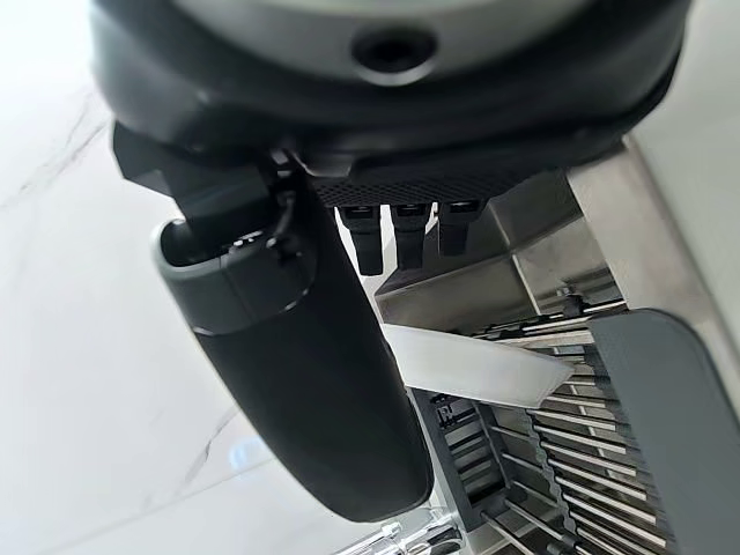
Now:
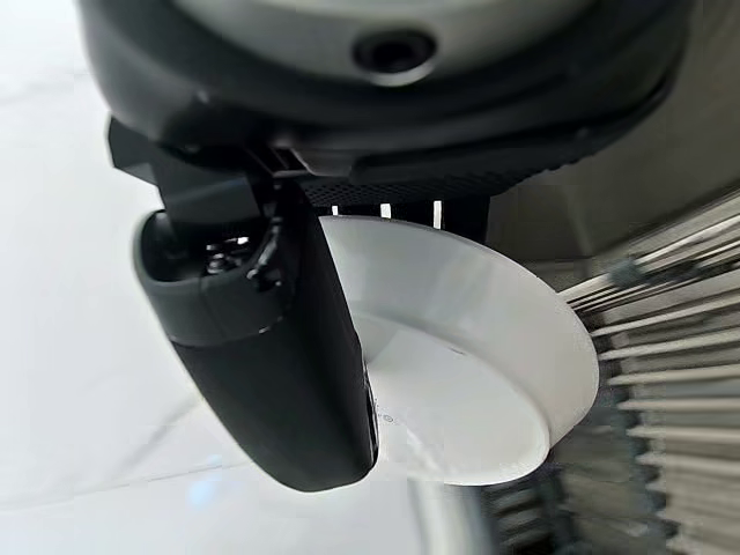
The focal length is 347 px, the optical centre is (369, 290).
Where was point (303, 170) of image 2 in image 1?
on the gripper
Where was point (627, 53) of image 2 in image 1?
on the gripper
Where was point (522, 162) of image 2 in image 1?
on the gripper
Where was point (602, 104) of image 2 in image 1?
on the gripper
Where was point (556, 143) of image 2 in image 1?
on the gripper
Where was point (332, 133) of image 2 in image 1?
on the gripper
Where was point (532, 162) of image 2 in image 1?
on the gripper
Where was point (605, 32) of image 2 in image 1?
on the gripper
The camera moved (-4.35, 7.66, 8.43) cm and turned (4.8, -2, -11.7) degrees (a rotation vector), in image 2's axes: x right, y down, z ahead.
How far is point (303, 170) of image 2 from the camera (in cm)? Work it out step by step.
Match in image 1: it moves with the camera, so can't triangulate
Estimated depth ≈ 5.8 cm
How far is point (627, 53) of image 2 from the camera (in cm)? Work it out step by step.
Match in image 1: it moves with the camera, so can't triangulate
Estimated depth ≈ 4.0 cm
